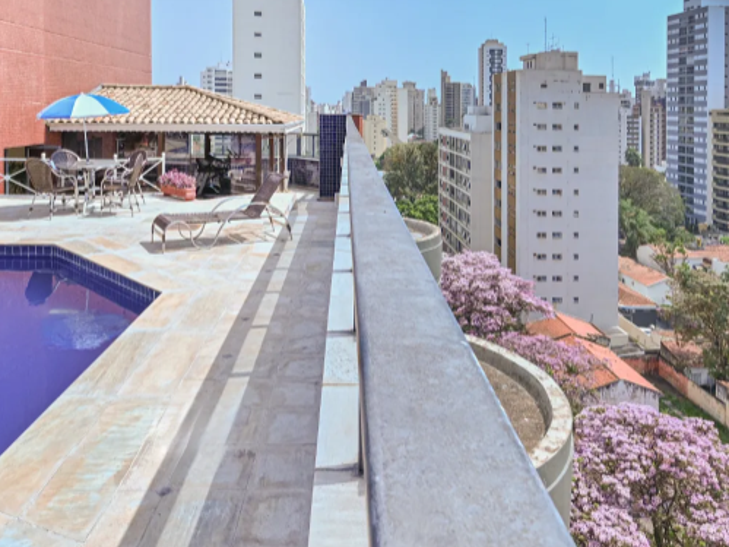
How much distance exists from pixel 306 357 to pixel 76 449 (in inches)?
63.9

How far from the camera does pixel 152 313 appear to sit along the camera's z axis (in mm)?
6204

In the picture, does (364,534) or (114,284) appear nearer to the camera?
(364,534)

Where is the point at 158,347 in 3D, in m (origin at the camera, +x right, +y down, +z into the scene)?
(-1.33, 0.48, 5.33)

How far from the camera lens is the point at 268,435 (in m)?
3.89

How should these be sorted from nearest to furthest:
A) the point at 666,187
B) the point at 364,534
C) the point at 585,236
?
1. the point at 364,534
2. the point at 585,236
3. the point at 666,187

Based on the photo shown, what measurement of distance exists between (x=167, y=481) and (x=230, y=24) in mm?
79924

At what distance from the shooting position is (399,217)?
2.44 m

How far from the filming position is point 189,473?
11.6 ft

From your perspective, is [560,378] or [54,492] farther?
[560,378]

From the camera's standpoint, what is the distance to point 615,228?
4904 cm

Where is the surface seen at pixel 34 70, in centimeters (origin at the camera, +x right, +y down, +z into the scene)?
(-687, -420, 1735)

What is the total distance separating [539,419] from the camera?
4.86m

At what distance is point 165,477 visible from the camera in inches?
137

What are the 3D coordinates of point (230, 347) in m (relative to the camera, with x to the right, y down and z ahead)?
(-0.86, 0.47, 5.28)

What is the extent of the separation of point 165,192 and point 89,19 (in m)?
8.41

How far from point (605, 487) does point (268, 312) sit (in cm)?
500

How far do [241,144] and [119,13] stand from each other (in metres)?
4.87

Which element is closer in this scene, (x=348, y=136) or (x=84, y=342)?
(x=348, y=136)

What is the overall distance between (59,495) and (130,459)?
15.3 inches

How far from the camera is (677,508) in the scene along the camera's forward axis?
9495 mm

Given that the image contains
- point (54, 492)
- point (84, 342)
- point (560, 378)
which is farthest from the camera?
point (560, 378)

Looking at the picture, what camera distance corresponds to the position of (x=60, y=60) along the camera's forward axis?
18878mm
